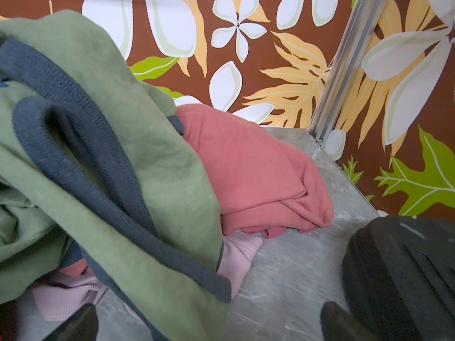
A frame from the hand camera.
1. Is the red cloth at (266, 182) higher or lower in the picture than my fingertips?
higher
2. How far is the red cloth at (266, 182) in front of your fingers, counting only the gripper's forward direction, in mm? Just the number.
151
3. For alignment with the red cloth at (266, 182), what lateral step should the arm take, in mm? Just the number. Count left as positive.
-65
